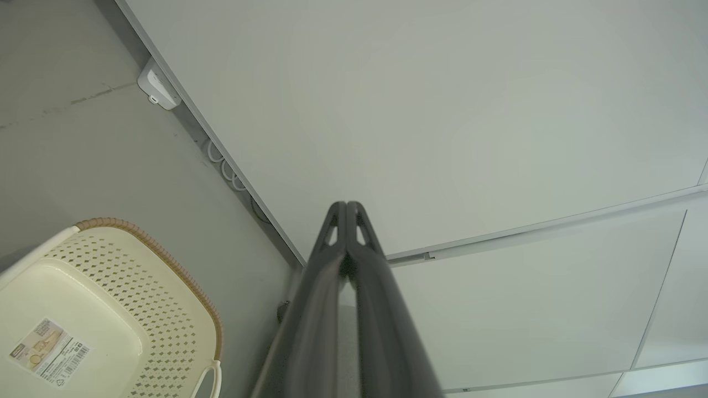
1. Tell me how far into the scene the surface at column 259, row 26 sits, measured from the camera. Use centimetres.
The surface at column 259, row 26 sits about 52.8 centimetres away.
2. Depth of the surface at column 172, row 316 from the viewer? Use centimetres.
I'd say 43.7 centimetres.
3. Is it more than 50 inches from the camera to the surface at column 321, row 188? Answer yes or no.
no
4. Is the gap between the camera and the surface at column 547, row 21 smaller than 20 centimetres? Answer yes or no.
no
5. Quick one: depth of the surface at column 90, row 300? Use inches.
I'd estimate 15.5 inches.
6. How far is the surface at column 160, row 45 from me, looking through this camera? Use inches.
The depth is 21.9 inches.
